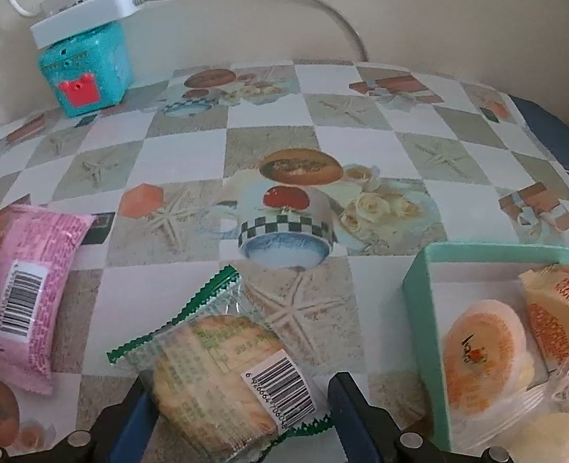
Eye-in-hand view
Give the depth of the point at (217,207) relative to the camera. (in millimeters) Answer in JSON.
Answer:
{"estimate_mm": 185}
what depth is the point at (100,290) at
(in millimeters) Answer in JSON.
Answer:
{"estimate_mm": 147}
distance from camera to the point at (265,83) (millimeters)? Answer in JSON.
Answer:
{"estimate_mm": 296}
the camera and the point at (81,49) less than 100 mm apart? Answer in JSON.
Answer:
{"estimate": false}
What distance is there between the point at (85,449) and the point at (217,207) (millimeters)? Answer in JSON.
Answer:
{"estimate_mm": 147}
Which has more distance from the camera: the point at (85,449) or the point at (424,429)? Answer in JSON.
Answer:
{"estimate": "point at (424,429)"}
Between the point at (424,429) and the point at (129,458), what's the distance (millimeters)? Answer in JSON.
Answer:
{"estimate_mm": 117}
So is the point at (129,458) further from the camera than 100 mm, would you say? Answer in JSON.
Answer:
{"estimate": false}
